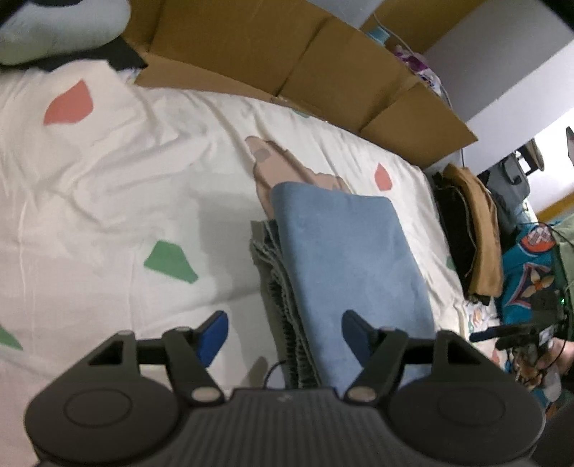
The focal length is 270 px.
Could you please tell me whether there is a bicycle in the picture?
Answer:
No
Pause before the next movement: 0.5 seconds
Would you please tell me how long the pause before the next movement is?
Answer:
0.5 seconds
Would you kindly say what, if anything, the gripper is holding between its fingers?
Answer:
Nothing
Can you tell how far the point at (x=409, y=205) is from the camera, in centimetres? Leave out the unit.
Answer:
48
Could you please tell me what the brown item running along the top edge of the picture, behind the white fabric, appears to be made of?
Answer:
Cardboard
